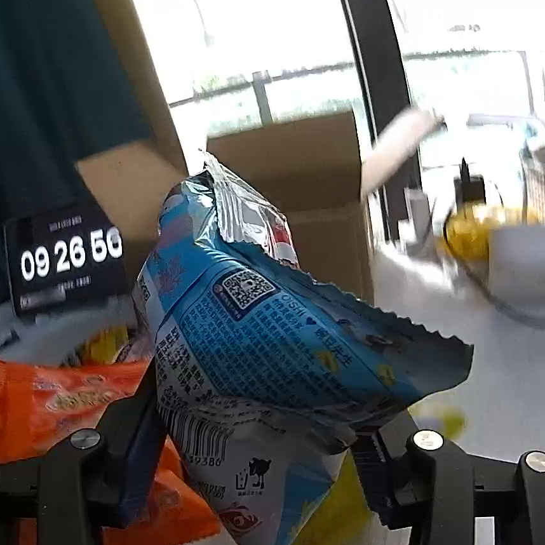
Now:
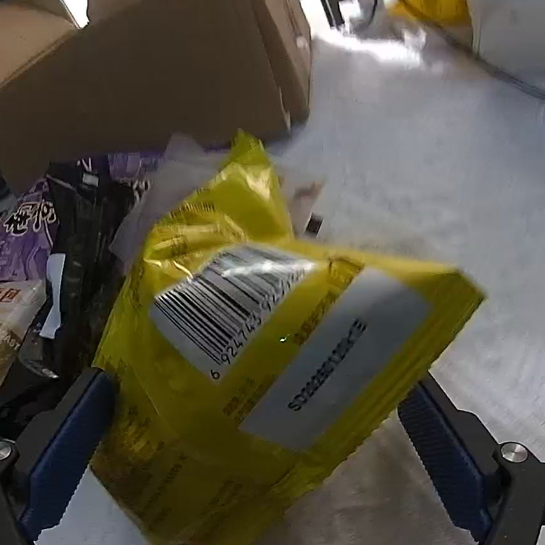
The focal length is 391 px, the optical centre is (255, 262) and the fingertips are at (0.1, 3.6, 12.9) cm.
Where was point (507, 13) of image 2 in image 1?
[509, 272]
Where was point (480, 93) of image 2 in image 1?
[484, 315]
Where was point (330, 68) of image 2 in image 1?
[388, 280]
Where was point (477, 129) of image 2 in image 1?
[477, 338]
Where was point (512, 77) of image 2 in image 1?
[508, 306]
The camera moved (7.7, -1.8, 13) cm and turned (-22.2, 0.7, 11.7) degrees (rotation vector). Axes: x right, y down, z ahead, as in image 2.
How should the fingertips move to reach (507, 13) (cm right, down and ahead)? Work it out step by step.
In image 1: (509, 272)
Lens distortion: too large to triangulate
Depth: about 14.0 cm
Right of the camera: about 13.1 cm
Down from the camera: about -13.0 cm
From the fingertips = (right, down, depth) - fingertips = (13.1, -13.0, 14.0) - (0.1, 3.6, 12.9) = (13.0, -16.6, 1.1) cm
Would closing now pinch that exact spot? no
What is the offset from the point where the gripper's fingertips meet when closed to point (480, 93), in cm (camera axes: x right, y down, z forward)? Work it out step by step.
In image 1: (484, 315)
Lens distortion: too large to triangulate
Depth: about 20.7 cm
Right of the camera: about 14.7 cm
Down from the camera: about -11.1 cm
From the fingertips = (right, down, depth) - fingertips = (14.7, -11.1, 20.7) - (0.1, 3.6, 12.9) = (14.6, -14.7, 7.8) cm
Would closing now pinch that exact spot? no
